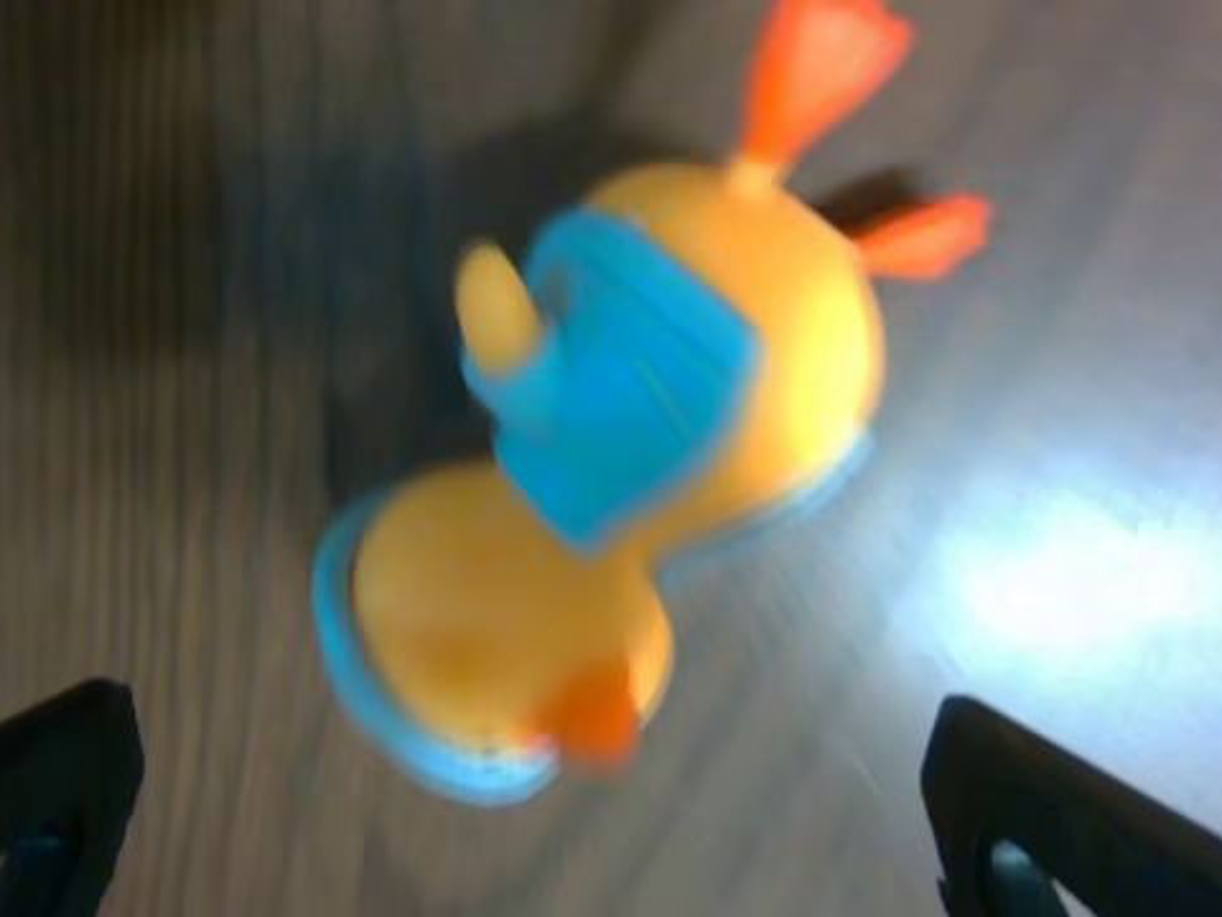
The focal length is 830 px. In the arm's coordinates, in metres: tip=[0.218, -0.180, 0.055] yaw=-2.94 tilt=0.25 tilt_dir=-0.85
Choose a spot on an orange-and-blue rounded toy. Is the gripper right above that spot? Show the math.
Orange-and-blue rounded toy: pixel (670, 355)
Going straight down, the gripper lands at: (543, 650)
Error right in the image ≈ 0.015 m
Error up in the image ≈ 0.046 m
Image right, in the arm's axes = (cos(yaw), sin(yaw)) = (cos(-2.94), sin(-2.94)) = (-0.980, -0.200)
Image up, in the arm's axes = (-sin(yaw), cos(yaw)) = (0.200, -0.980)
Move = error right * image right + error up * image up = 0.015 * (-0.980, -0.200) + 0.046 * (0.200, -0.980) = (-0.005, -0.048) m
Target = tip + move = (0.218, -0.180) + (-0.005, -0.048) = (0.213, -0.228) m
Length of the move = sqrt((-0.005)^2 + (-0.048)^2) = 0.048 m
Lined up (within 0.02 m)? 0.048 >= 0.02, so no
